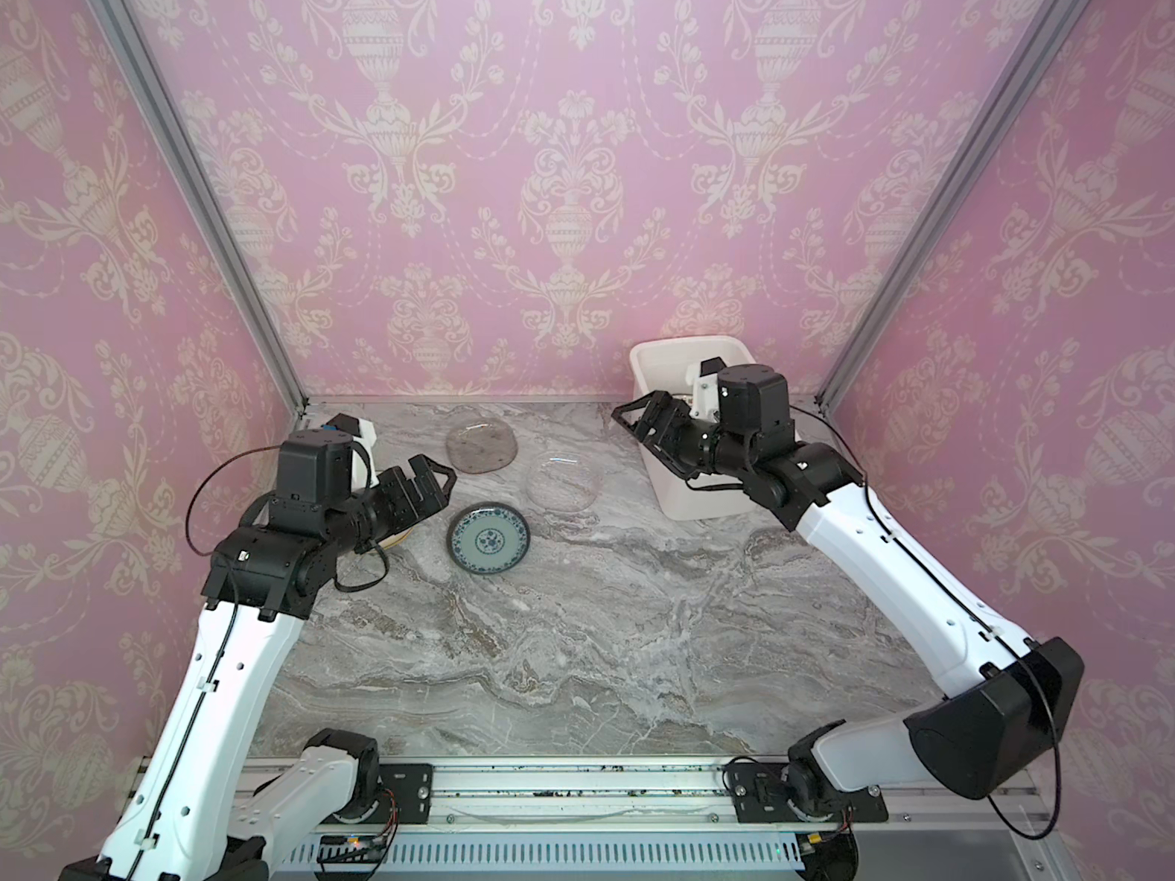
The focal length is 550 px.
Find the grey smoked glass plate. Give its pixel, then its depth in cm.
(479, 444), 115.8 cm
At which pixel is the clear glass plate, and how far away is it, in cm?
(561, 485), 109.2 cm
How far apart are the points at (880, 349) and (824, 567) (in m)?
0.471
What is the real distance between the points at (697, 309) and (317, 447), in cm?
84.4
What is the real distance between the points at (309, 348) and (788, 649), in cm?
107.1
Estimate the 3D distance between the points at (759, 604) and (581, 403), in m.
0.556
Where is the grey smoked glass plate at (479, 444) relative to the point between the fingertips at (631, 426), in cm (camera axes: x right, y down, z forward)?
-24.9, 2.1, 39.4
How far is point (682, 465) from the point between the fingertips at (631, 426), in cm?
10.4
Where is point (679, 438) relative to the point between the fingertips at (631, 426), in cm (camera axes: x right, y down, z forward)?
4.1, 1.9, -9.8
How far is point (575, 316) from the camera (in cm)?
110.6
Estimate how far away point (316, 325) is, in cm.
112.1
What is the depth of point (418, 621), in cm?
91.6
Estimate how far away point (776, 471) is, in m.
0.542
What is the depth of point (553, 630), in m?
0.906
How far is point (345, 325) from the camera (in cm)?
111.8
